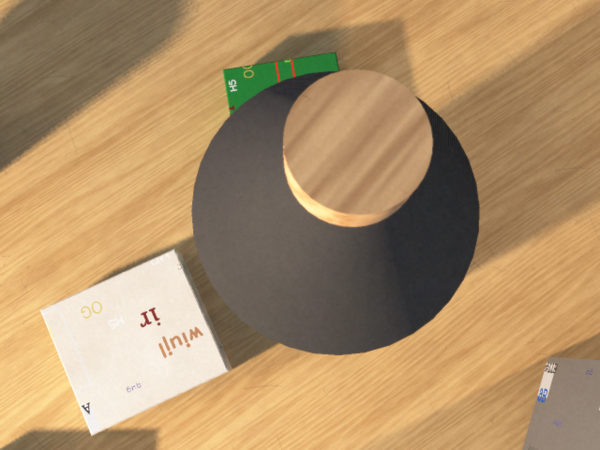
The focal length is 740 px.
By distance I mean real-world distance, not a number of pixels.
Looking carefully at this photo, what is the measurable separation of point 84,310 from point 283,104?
267mm

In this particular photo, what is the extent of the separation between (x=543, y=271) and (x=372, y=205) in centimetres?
34.1

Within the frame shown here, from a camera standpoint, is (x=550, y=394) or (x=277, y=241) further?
(x=550, y=394)

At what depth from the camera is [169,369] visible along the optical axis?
41.9 cm

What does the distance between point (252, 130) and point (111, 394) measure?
0.869 ft

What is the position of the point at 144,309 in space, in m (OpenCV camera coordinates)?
(-0.089, 0.049, 0.424)

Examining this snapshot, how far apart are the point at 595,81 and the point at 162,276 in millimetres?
300

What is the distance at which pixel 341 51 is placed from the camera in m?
0.478

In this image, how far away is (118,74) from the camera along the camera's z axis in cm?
47.4

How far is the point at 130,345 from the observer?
1.381 ft

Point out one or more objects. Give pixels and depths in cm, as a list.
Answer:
- box [135, 340]: 42.1 cm

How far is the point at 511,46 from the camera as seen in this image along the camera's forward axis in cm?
47.9

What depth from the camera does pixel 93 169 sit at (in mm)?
464

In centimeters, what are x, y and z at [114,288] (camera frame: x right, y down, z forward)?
(-10.7, 3.6, 42.6)

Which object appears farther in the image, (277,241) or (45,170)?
(45,170)

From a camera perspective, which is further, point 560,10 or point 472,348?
point 560,10

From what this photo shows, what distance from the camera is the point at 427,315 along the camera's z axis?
21.7 cm

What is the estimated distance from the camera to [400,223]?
0.175 meters
